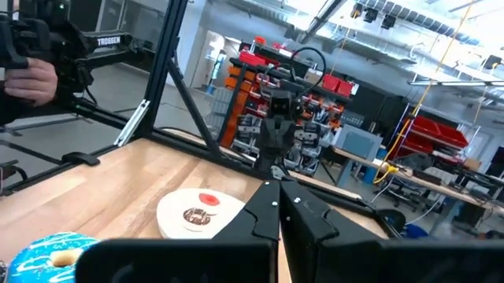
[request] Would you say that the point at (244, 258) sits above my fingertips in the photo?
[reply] no
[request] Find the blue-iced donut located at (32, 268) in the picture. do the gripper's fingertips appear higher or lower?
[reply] higher
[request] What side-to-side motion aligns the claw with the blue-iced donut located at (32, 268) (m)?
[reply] 0.222 metres left
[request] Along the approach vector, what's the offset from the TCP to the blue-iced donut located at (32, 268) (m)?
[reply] 0.086 metres
